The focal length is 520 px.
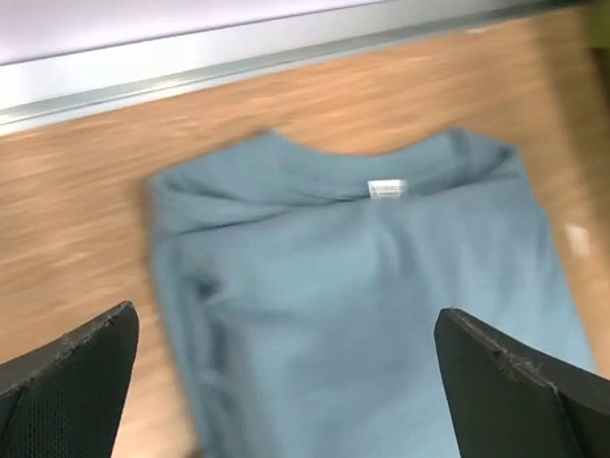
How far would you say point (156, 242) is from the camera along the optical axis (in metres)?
0.265

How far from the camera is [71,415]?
0.102m

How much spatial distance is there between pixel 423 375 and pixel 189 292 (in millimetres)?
131

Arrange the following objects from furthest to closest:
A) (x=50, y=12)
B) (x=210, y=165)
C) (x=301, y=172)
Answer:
(x=301, y=172) → (x=210, y=165) → (x=50, y=12)

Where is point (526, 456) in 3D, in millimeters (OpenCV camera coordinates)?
(41, 42, 93)

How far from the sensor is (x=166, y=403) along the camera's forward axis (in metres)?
0.259

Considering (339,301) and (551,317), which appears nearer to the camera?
(339,301)

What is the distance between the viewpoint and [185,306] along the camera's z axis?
0.883 feet

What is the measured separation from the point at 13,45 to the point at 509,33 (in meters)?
0.362

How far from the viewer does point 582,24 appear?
477 millimetres

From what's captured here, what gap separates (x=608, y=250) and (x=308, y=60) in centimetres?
30.9

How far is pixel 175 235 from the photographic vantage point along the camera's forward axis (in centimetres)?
26.0

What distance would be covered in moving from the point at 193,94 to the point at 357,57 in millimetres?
120

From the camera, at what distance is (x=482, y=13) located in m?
0.428

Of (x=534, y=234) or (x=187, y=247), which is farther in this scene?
(x=534, y=234)

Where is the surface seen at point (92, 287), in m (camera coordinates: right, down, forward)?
(-0.104, 0.029, 0.252)

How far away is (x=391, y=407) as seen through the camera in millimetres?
254

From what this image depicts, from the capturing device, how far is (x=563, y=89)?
44.9cm

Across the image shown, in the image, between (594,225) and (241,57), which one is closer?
(241,57)

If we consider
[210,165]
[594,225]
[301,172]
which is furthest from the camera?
[594,225]

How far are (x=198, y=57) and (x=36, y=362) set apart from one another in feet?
0.767

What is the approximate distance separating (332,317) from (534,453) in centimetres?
18.6

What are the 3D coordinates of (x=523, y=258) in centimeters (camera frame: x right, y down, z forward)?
(14.6, 2.0, 34.5)
